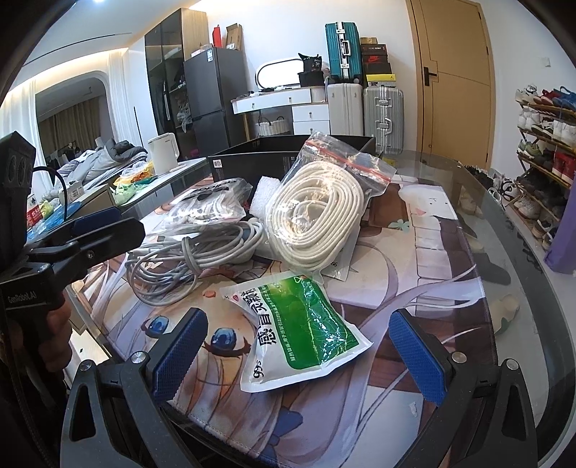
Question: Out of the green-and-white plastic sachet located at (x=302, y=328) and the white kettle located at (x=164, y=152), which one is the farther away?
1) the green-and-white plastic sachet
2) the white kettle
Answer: 2

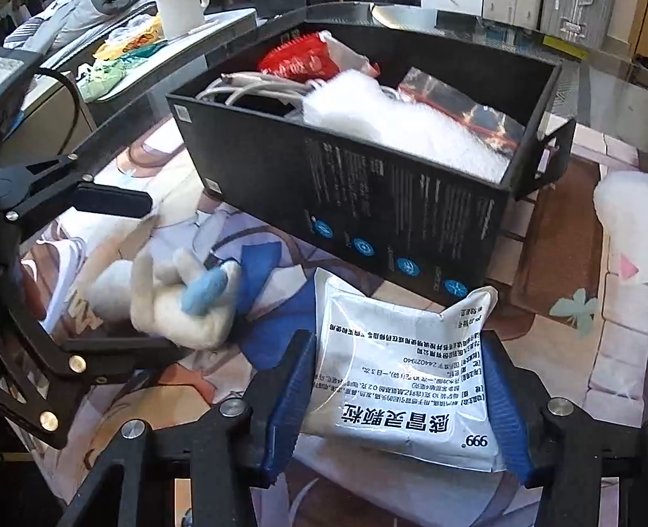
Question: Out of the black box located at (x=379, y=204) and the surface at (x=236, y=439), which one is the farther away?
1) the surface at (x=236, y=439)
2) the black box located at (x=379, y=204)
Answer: 2

